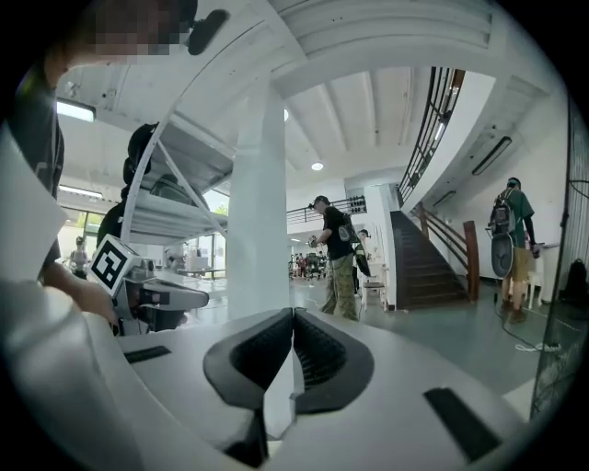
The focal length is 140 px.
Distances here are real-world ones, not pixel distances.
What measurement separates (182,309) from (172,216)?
28.12 inches

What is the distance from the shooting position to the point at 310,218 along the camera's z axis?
254.01 inches

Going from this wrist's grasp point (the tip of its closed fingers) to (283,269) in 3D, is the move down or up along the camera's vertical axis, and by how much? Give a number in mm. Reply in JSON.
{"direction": "down", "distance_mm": 126}

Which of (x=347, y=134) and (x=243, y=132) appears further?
(x=347, y=134)

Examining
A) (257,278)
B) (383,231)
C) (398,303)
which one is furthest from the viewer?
(383,231)

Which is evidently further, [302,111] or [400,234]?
[302,111]

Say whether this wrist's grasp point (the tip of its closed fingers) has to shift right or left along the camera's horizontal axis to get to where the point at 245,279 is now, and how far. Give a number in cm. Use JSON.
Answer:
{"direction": "left", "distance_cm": 21.3}

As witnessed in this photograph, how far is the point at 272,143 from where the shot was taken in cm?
73.4

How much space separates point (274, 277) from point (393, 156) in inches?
283.87

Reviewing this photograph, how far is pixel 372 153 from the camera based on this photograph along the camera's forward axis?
527.1 cm

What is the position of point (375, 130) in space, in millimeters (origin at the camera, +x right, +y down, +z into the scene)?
(3208, -4263, 4240)

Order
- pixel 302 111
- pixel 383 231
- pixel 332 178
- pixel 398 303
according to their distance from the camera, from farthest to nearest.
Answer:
pixel 332 178
pixel 302 111
pixel 383 231
pixel 398 303

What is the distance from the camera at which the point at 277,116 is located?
0.809 m

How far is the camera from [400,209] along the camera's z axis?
480.1 cm

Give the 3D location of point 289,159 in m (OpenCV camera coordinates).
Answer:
(-0.293, -3.591, 5.933)

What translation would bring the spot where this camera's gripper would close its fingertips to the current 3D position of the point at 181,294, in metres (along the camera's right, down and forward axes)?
(-0.170, 0.038, 0.062)

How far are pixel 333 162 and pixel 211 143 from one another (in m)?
6.533

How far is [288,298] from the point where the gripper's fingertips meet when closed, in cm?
69.4

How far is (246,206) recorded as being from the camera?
613 millimetres

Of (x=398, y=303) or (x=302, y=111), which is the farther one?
(x=302, y=111)

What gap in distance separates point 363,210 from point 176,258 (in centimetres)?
669.3

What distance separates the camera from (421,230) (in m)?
3.301

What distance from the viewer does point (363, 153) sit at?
5.434m

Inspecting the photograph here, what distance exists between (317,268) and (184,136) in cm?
547.4

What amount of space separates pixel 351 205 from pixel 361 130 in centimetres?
326.4

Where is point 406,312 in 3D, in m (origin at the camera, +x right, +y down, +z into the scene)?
(1.667, 1.144, 1.591)

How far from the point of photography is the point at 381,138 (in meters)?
4.621
